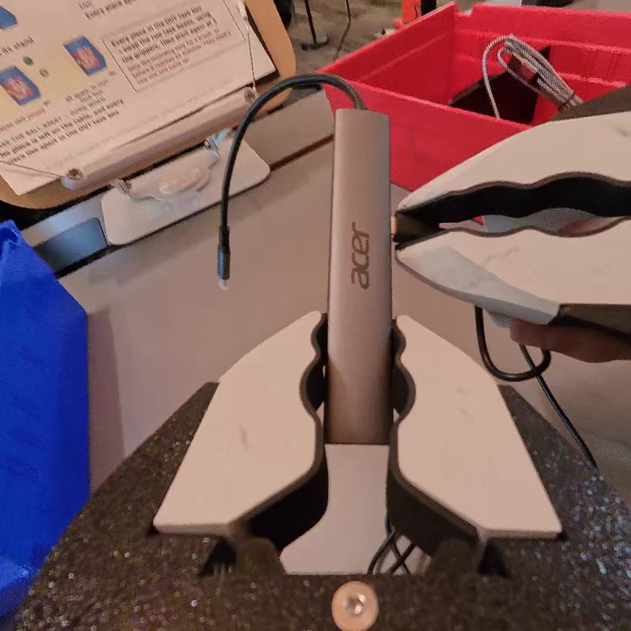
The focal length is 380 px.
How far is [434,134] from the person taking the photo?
0.34m

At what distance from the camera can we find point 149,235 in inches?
20.20

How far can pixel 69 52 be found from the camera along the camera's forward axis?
1.290 ft

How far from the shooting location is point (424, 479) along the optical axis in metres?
0.07

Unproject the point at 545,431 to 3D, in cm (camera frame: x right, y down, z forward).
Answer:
(4.9, 2.5, 7.3)

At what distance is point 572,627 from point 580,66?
1.691ft

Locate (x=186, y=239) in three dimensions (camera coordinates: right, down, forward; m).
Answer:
(-0.149, -0.088, 0.482)

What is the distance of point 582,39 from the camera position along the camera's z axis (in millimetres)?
373

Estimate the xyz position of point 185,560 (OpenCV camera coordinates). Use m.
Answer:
(-0.019, 0.038, 0.057)

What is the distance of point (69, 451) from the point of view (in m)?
0.28

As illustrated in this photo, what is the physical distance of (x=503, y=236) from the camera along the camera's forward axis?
0.11 m

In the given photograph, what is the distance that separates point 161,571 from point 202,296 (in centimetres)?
36.1

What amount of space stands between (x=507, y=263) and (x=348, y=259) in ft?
0.16

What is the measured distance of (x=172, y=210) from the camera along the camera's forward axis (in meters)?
0.53

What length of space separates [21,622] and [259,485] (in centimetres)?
3.5

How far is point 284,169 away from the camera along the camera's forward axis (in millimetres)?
537
